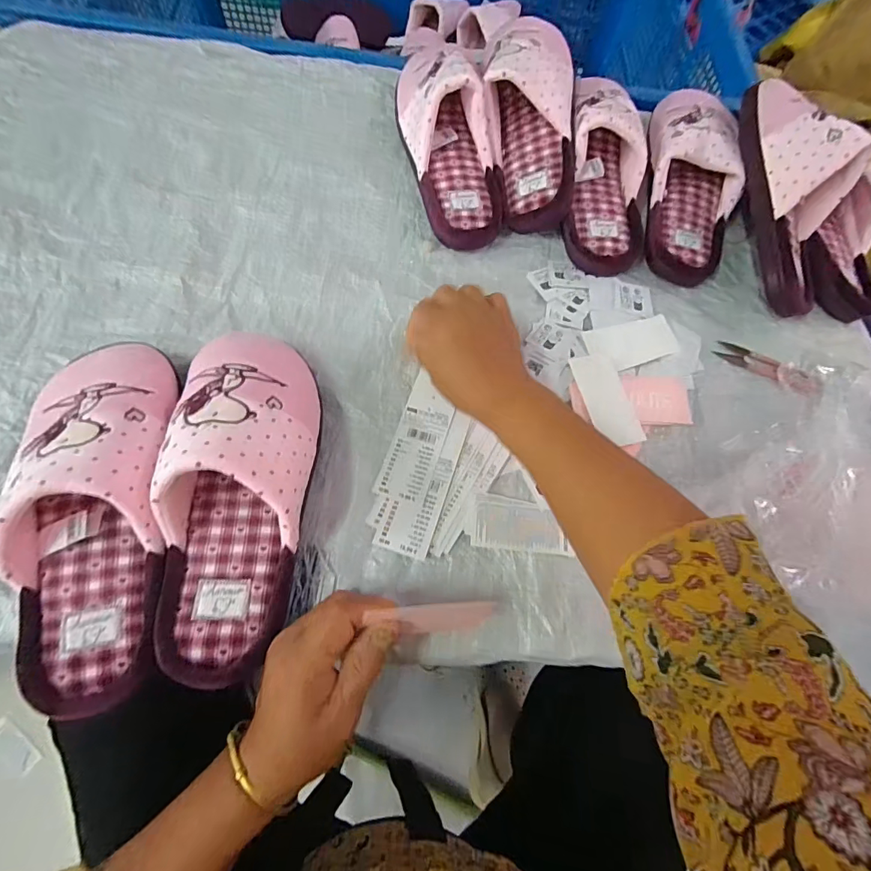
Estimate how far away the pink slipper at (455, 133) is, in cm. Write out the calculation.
Edges: (436, 41), (470, 251)
Actual span across the line of sight ≈ 22.7 cm
Span in pixels = sqrt((470 - 436)^2 + (251 - 41)^2) = 213 px
Focal length ≈ 440 px
Distance from the camera = focal length * actual span / span in pixels = 440 * 22.7 / 213 = 46.9 cm
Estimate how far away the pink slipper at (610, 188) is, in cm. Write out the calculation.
Edges: (611, 79), (599, 276)
Actual span across the line of sight ≈ 21.4 cm
Span in pixels = sqrt((611 - 599)^2 + (276 - 79)^2) = 197 px
Distance from the camera = focal length * actual span / span in pixels = 440 * 21.4 / 197 = 47.8 cm
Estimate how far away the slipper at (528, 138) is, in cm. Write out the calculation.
Edges: (527, 16), (527, 234)
Actual span across the line of sight ≈ 23.8 cm
Span in pixels = 234 - 16 = 218 px
Distance from the camera = focal length * actual span / span in pixels = 440 * 23.8 / 218 = 48.0 cm
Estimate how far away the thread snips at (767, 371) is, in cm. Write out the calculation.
Edges: (718, 348), (821, 390)
Actual span across the line of sight ≈ 11.5 cm
Span in pixels = sqrt((821 - 718)^2 + (390 - 348)^2) = 111 px
Distance from the camera = focal length * actual span / span in pixels = 440 * 11.5 / 111 = 45.6 cm
